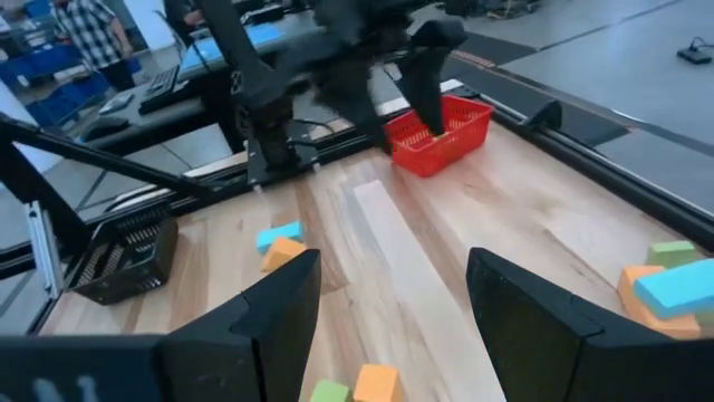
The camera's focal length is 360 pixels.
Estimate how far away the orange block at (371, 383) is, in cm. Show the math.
Physical size ≈ 3.3 cm
Edges: (357, 383), (399, 383)
Apparent size = 399 - 357 = 42 px
Distance from the camera = focal length * physical size / apparent size = 360 * 3.3 / 42 = 28.3 cm
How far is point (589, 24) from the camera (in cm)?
347.2
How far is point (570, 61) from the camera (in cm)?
289.0
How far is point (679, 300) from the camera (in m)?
0.255
